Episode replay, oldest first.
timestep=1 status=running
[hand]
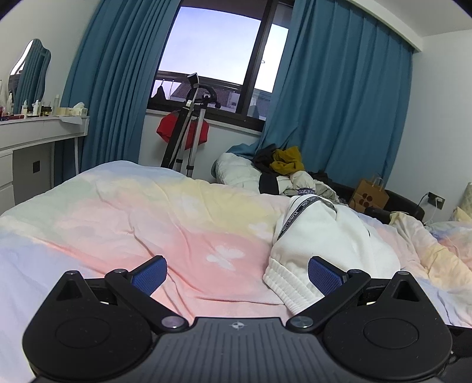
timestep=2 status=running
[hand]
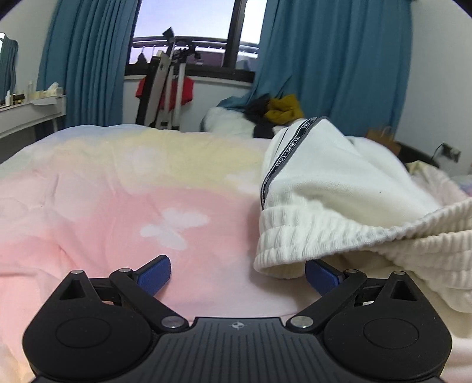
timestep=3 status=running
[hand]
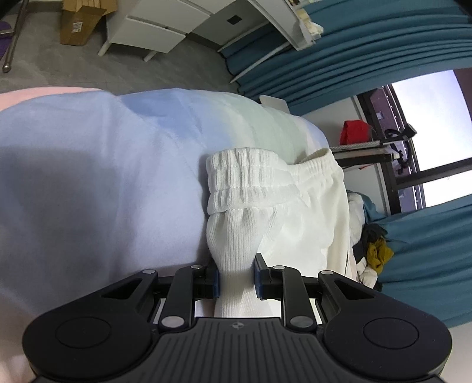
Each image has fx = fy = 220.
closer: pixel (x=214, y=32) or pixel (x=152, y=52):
pixel (x=152, y=52)
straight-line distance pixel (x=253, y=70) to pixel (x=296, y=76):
37 cm
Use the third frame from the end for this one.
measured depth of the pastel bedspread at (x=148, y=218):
41 cm
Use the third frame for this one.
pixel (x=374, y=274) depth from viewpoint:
121 cm
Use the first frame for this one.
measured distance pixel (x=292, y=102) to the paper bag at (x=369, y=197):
106 cm
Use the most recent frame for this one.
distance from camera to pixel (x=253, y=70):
162 cm
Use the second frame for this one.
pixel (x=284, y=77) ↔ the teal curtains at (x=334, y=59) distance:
51 cm
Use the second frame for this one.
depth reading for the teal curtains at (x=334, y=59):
135 cm
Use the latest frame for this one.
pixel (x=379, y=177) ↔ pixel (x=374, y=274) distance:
77 cm
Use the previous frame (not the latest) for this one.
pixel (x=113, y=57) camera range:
114 cm
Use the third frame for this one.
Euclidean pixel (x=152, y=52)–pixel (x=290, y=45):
109 cm
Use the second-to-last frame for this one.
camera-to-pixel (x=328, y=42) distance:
126 cm
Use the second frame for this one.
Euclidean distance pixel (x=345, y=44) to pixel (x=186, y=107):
141 cm
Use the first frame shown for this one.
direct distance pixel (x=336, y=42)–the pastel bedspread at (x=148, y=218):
214 cm
